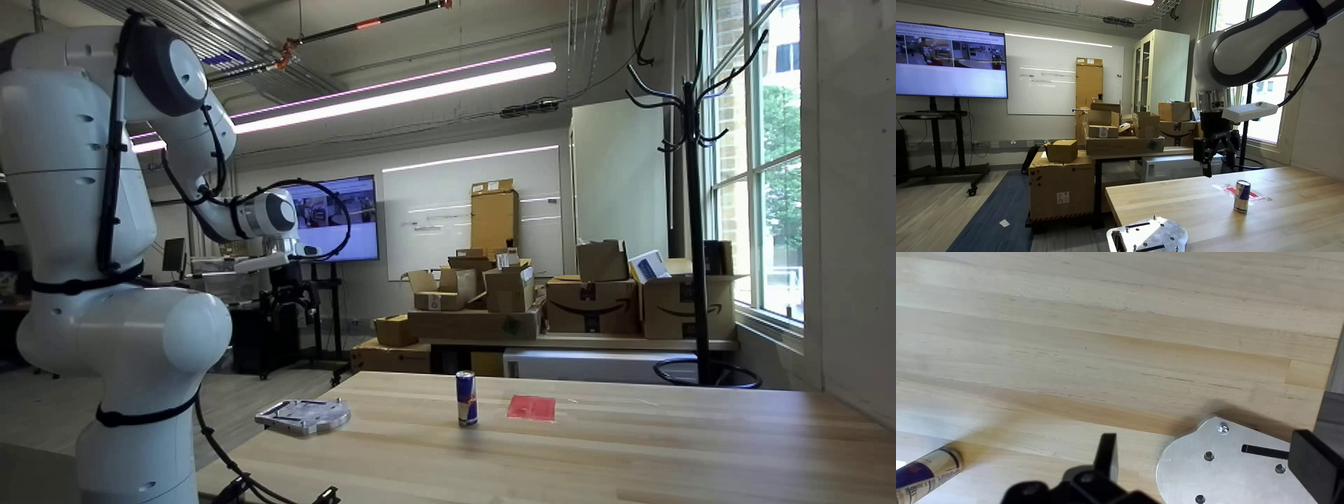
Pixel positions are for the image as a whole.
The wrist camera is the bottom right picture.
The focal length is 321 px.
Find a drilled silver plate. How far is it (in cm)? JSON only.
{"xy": [1237, 481], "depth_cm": 46.5}
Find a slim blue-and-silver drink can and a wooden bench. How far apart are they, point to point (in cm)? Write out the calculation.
Slim blue-and-silver drink can: at (915, 483), depth ≈ 44.1 cm
Wooden bench: at (1078, 340), depth ≈ 46.3 cm
Offset in the image plane ≈ 29.7 cm
Depth offset = 46.3 - 44.1 = 2.2 cm
Total distance = √(offset in the image plane² + depth offset²) = √(29.7² + 2.2²) = 29.8 cm
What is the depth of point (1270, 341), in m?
0.430
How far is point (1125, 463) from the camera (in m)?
0.500
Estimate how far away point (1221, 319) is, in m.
0.431
